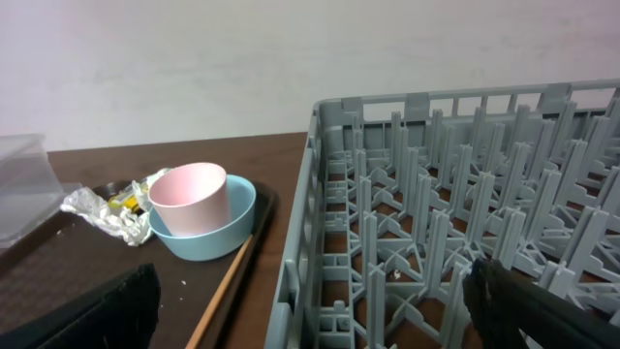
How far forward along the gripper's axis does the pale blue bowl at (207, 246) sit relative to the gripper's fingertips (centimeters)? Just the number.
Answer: 18.1
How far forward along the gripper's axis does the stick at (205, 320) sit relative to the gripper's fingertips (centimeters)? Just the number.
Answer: 11.9
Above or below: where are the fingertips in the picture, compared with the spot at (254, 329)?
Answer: above
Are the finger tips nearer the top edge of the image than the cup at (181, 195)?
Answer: no
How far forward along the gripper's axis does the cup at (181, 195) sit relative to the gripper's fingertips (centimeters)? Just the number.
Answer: 22.3
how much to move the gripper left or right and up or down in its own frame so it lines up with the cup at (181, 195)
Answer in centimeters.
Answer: left 13.6, down 9.0
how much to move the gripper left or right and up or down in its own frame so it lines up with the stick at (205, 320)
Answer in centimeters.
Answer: left 8.8, down 15.5
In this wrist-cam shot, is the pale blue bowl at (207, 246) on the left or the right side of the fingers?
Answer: left
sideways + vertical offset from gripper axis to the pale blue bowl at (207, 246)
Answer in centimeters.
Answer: left 10.0, down 12.5
